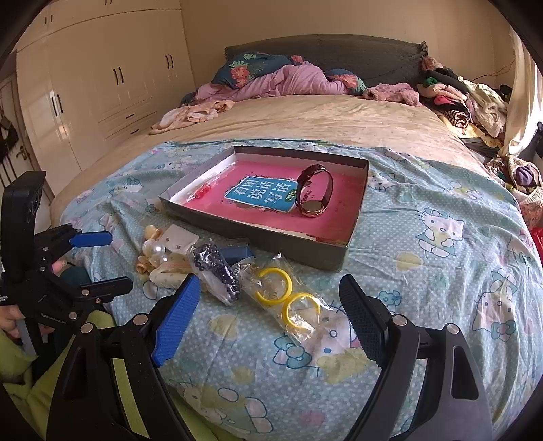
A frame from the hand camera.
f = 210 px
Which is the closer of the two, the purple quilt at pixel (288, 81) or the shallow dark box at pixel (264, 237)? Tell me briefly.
The shallow dark box.
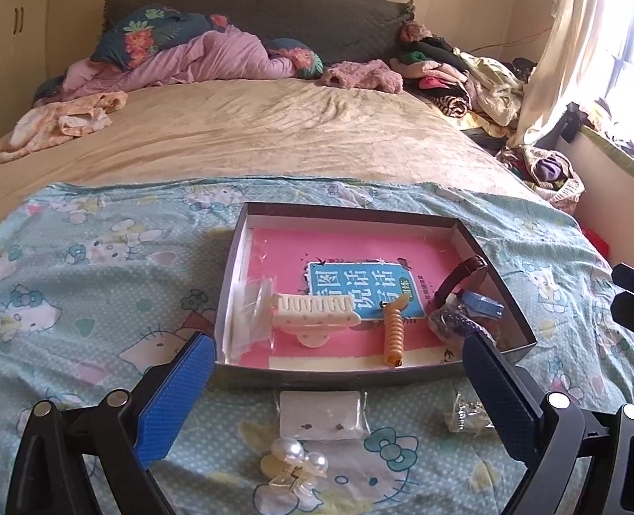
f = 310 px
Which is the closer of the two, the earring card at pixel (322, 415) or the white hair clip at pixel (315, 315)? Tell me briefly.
The earring card.
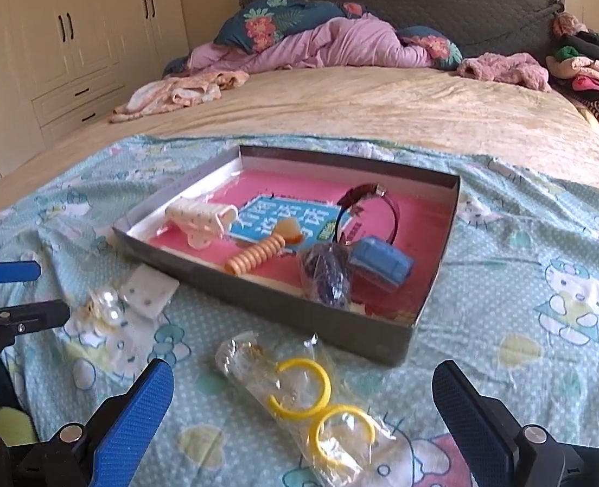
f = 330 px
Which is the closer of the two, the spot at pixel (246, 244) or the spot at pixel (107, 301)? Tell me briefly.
The spot at pixel (107, 301).
